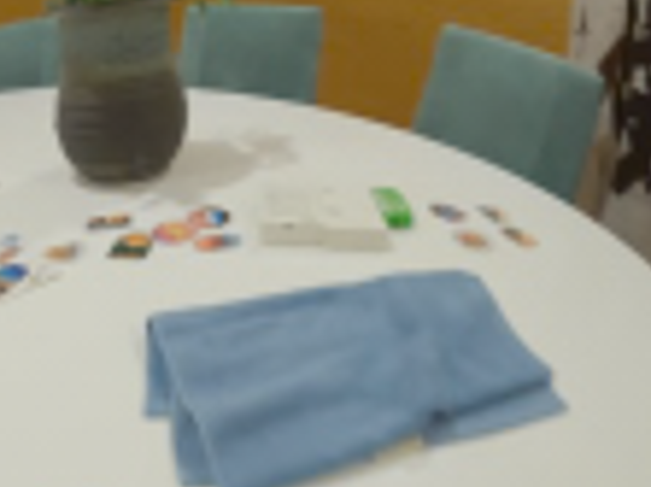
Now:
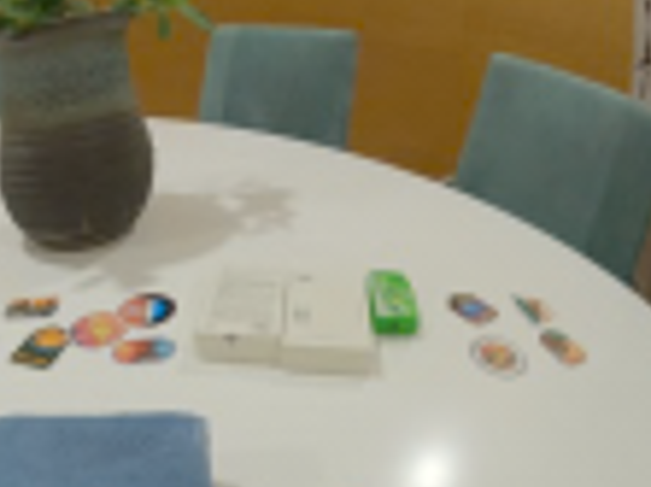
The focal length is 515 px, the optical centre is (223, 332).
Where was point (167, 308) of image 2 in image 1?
[223, 215]
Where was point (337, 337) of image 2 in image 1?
[363, 223]
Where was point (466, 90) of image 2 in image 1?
[414, 58]
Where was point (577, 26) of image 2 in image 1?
out of view
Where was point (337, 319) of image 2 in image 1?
[358, 215]
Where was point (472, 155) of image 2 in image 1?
[428, 112]
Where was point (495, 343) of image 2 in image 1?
[470, 233]
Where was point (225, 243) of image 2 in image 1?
[251, 174]
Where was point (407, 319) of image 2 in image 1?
[404, 217]
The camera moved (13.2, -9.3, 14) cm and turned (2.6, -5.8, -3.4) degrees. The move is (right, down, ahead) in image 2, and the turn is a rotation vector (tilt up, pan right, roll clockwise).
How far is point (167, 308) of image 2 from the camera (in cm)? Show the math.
In image 1: (223, 215)
Lens distortion: small
Without the rotation = (223, 215) rotated by (-2.6, 5.8, 3.4) degrees = (281, 240)
Disparity in x = 281 − 167 = 114 px
Pixels from centre = 281 − 223 = 58 px
Depth = (focal length × move right − pixels from centre × move ahead) / disparity = (515 × 13.2 − 58 × 14) / 114 = (6798 − 812) / 114 = 5986 / 114 = 52.5 cm
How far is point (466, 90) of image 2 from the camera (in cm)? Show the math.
In image 1: (414, 58)
Lens distortion: too large to triangulate
Depth by eye ≈ 202.6 cm
